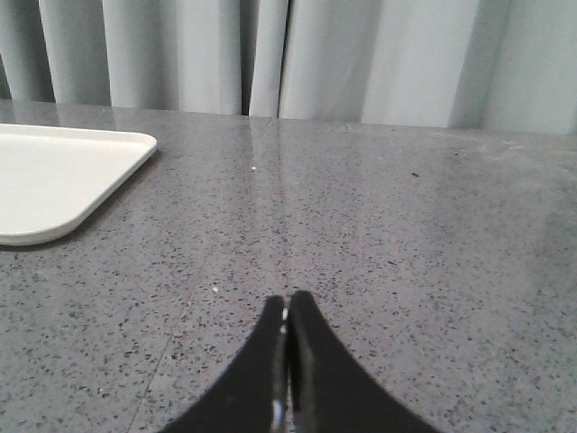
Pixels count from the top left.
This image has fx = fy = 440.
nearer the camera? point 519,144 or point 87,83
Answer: point 519,144
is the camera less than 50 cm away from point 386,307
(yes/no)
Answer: yes
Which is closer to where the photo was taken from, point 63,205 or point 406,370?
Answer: point 406,370
